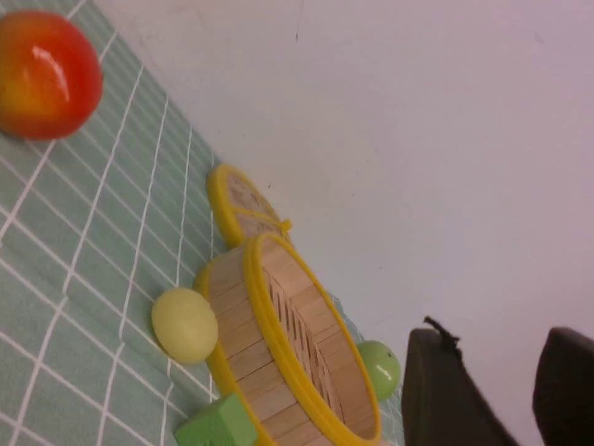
**Tell me how far into the scene the yellow bun at (185, 324) sits, measured from the camera.
A. 38.1 cm
B. 73.3 cm
C. 141.1 cm
D. 271.6 cm**
A

**From where this photo was taken, how far away is the spot at pixel (167, 238)?
A. 23.6 cm
B. 48.8 cm
C. 11.5 cm
D. 100.6 cm**
B

**So how far away from us is the spot at pixel (134, 280) in this picture?
A. 39.9 cm
B. 18.4 cm**
A

**The spot at pixel (375, 366) is how far from the camera?
A. 19.0 cm
B. 46.2 cm
C. 71.9 cm
D. 29.6 cm**
C

**which of the spot at pixel (163, 390) and the spot at pixel (588, 369) does the camera see from farther away
A. the spot at pixel (588, 369)
B. the spot at pixel (163, 390)**
B

**I'd like to know the distance between the spot at pixel (144, 38) and the spot at pixel (167, 238).
A. 18.8 cm
B. 59.6 cm
C. 33.5 cm**
C

**I want to know how far the spot at pixel (163, 390) is from the yellow bun at (185, 324).
A. 4.6 cm
B. 2.1 cm**
A

**Check whether the distance from the camera to the spot at pixel (144, 38) is below 150 cm.
A. Yes
B. No**
A

